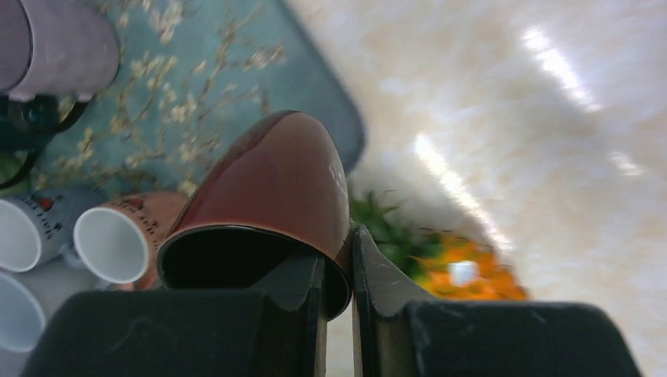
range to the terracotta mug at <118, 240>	284 millimeters
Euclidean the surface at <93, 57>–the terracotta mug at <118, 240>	163 millimeters
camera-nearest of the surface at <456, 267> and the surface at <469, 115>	The surface at <456, 267>
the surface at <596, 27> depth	261 millimeters
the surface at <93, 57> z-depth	297 millimeters
